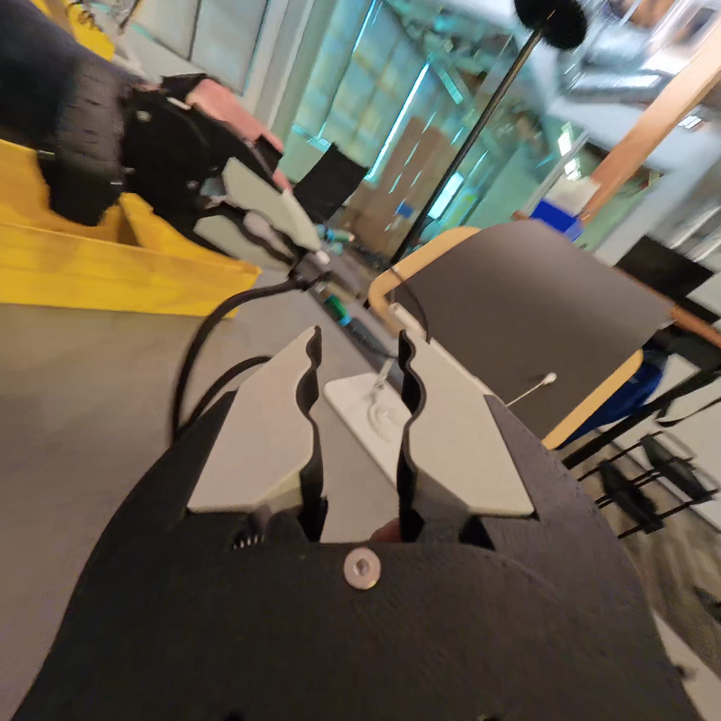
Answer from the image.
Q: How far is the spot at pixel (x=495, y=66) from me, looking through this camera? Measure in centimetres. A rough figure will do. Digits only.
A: 359
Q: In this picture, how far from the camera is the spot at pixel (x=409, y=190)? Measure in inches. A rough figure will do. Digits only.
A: 143
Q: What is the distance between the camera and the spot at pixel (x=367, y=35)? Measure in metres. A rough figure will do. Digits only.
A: 4.59
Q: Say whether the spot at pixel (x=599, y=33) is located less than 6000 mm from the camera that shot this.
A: yes
